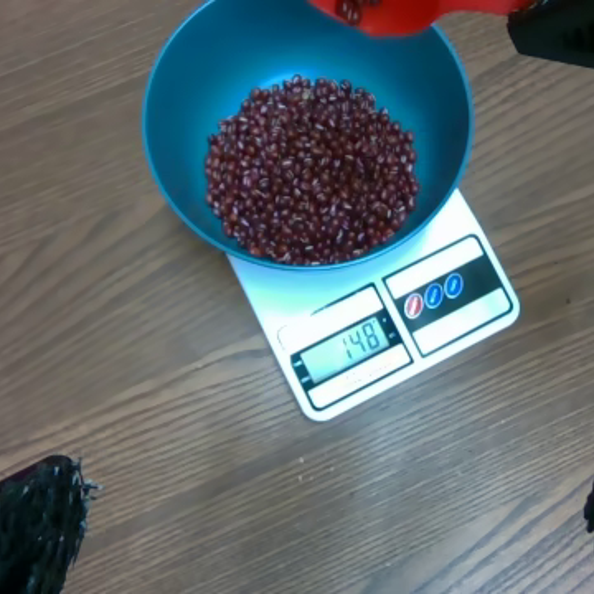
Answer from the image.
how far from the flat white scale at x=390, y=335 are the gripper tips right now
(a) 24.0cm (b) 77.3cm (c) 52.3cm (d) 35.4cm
(a)
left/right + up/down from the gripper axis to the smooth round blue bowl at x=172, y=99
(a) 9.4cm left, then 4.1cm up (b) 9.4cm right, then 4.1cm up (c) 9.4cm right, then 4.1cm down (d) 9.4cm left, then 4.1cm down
(a)
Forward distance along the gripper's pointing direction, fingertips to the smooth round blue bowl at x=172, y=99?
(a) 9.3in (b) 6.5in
(a)
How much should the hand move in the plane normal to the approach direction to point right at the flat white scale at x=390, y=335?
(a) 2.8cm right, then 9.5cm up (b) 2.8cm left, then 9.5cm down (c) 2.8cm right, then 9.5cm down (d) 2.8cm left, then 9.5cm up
(c)
